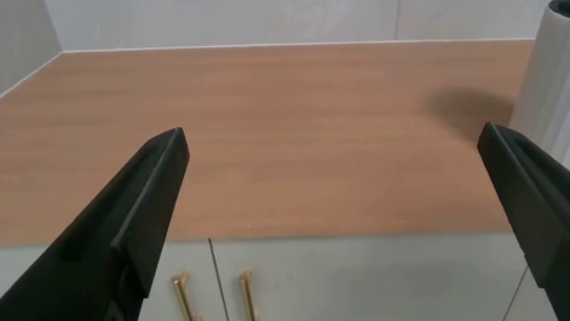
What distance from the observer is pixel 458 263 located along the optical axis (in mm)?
476

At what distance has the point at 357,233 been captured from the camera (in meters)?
0.420

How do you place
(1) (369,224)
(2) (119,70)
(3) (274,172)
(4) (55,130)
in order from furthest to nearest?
1. (2) (119,70)
2. (4) (55,130)
3. (3) (274,172)
4. (1) (369,224)

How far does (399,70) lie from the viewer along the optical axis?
0.752 m

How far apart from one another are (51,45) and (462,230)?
87.4cm

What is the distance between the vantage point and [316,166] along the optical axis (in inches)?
19.96

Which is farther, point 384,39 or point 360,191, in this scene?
point 384,39

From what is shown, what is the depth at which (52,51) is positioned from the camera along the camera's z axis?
0.862m

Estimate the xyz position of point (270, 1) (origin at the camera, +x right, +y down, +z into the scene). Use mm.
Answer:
(-31, -343, 854)

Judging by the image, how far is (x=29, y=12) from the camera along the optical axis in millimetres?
794

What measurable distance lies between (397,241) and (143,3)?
2.413 feet

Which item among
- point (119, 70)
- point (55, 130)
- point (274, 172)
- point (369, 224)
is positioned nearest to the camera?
point (369, 224)

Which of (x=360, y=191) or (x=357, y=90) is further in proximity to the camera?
(x=357, y=90)

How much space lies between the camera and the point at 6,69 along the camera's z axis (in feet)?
2.441

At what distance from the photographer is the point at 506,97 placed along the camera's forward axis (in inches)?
25.32

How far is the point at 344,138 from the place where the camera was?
55.7cm

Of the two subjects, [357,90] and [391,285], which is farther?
[357,90]

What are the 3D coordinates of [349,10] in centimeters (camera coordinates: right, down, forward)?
(14.1, -33.1, 86.2)

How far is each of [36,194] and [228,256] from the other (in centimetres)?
24.8

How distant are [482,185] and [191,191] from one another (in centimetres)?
34.5

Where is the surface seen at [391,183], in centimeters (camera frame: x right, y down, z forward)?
(12.8, 2.8, 47.1)

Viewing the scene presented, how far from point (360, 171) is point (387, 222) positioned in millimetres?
91

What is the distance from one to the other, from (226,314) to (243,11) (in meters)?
0.624
